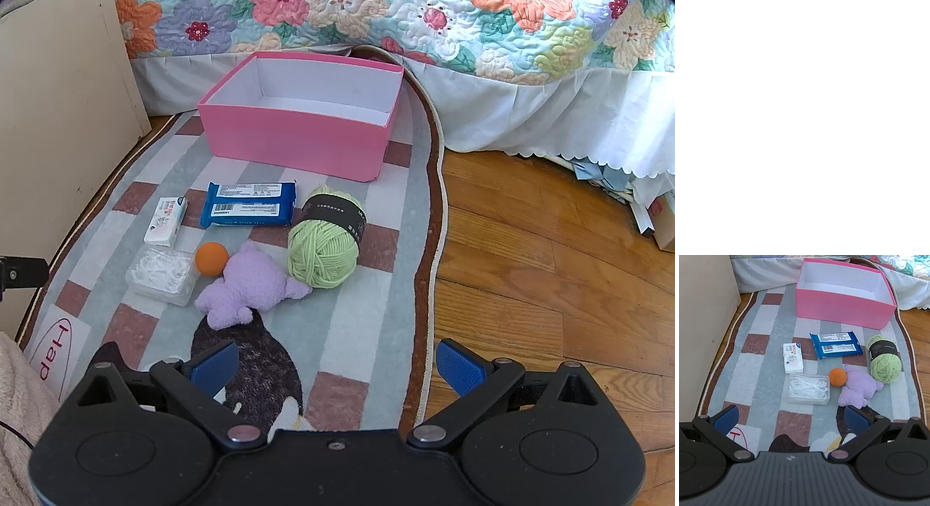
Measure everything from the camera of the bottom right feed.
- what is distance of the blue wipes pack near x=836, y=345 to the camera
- 0.405 m
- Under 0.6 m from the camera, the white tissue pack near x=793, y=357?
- yes
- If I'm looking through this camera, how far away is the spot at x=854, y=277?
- 0.498 m
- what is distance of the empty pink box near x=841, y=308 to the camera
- 0.418 m
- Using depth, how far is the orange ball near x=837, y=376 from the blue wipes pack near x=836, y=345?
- 0.088 m
